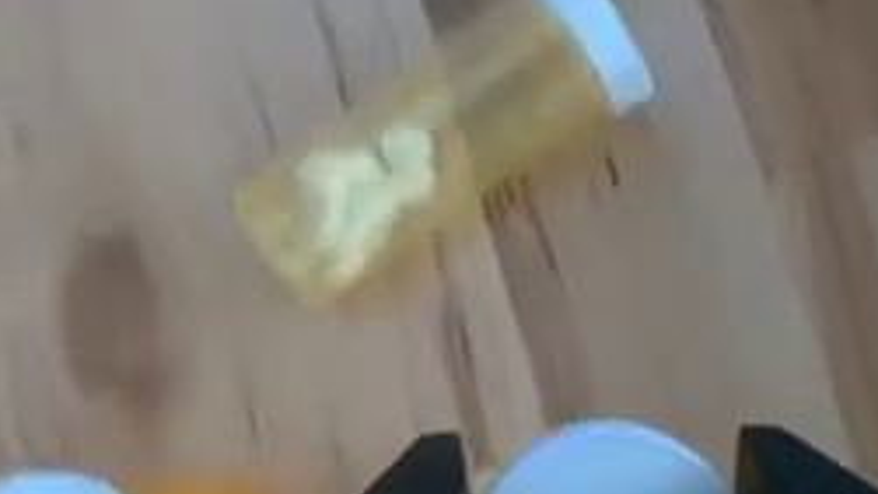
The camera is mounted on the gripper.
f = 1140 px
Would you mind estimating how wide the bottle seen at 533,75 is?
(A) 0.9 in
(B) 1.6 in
(A) 0.9 in
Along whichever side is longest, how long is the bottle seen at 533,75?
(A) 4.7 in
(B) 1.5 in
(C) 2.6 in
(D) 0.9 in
(C) 2.6 in
